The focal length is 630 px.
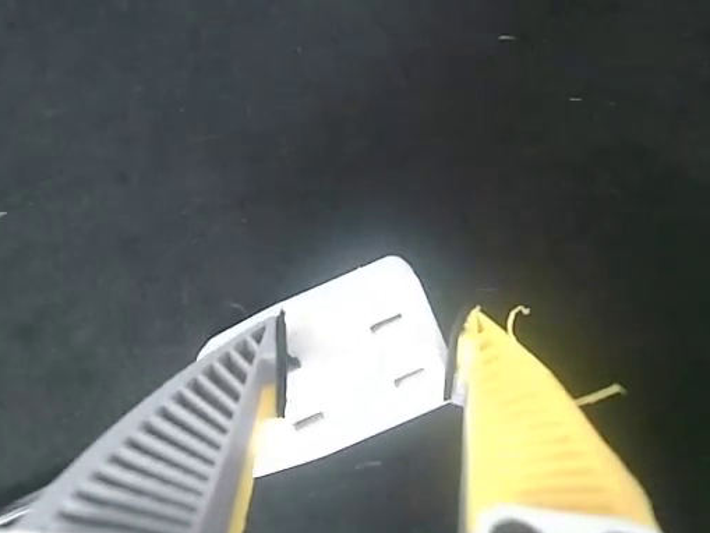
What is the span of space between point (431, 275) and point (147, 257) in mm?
62

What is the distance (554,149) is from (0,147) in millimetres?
117

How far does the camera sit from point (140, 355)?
0.142 meters

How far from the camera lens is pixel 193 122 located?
133mm

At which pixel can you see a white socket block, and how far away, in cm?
[343,374], 12.1 cm

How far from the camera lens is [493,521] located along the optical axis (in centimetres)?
7.6

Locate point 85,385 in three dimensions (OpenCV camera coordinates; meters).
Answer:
(-0.060, 0.027, 0.143)

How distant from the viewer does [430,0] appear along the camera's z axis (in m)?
0.130

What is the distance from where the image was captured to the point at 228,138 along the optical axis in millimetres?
134

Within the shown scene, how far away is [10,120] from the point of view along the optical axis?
131 millimetres

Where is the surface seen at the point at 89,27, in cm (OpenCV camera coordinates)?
(-5.4, -4.9, 12.9)

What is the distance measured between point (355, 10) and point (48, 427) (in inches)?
4.47

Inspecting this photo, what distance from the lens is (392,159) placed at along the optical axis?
13.6 centimetres

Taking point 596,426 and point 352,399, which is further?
point 596,426

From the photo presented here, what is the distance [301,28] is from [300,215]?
0.039 m

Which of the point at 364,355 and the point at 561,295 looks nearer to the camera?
the point at 364,355

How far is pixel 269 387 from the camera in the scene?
0.354ft
